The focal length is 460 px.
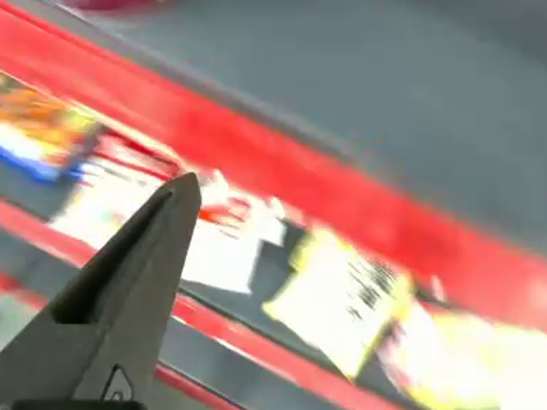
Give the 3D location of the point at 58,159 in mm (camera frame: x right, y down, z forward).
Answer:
(-288, -61, 684)

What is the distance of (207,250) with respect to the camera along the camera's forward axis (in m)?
0.625

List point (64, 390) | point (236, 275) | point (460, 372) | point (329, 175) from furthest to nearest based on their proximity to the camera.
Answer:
point (236, 275), point (460, 372), point (329, 175), point (64, 390)

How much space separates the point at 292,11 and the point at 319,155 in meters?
0.108

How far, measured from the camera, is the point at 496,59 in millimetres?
272

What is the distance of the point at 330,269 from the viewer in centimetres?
61.8

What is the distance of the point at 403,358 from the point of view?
0.514 m

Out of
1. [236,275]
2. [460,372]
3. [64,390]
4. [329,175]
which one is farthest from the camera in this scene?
[236,275]

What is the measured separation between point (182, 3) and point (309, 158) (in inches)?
4.97

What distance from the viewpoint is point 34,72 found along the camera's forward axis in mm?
266

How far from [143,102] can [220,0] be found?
3.29 inches

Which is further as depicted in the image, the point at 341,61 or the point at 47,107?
the point at 47,107

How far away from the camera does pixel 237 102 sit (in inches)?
9.34

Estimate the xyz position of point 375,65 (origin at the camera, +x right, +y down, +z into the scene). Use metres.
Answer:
(0.059, -0.080, 0.261)

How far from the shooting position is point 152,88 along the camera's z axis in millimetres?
240

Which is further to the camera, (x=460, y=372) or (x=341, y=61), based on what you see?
(x=460, y=372)

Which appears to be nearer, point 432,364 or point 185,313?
point 432,364

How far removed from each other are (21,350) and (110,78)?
7.75 inches

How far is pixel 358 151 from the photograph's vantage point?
226mm

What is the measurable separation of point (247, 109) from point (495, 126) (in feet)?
0.445

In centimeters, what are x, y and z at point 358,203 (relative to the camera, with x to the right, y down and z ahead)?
(4.2, 0.0, 22.0)

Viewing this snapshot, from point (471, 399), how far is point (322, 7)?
1.577 ft

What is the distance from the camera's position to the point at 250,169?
237mm
